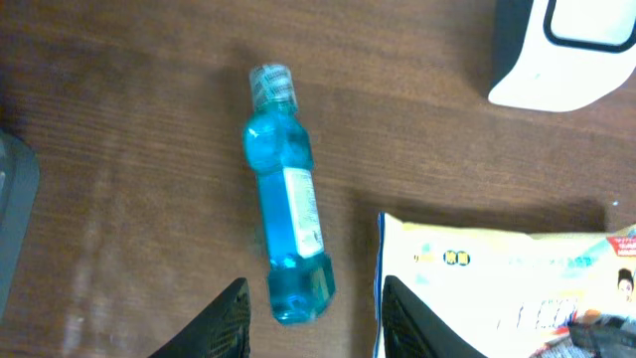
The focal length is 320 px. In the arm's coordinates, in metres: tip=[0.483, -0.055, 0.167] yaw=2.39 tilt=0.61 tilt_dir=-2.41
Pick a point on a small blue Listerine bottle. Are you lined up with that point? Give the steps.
Small blue Listerine bottle: pixel (301, 283)
Where the gripper would land if lowered vertically: (306, 259)
Gap right in the picture ~ -0.003 m
Gap up in the picture ~ -0.013 m
Picture right, in the arm's axes = (cos(yaw), sin(yaw)) = (cos(2.39), sin(2.39)) = (-0.731, 0.683)
Picture up, in the arm's axes = (-sin(yaw), cos(yaw)) = (-0.683, -0.731)
Move = gap right * picture right + gap up * picture up = -0.003 * (-0.731, 0.683) + (-0.013) * (-0.683, -0.731) = (0.011, 0.007) m
Target = tip + move = (0.483, -0.055) + (0.011, 0.007) = (0.494, -0.048) m
Distance to move = sqrt(0.011**2 + 0.007**2) = 0.013 m
Lined up (within 0.02 m)? 0.013 < 0.02, so yes
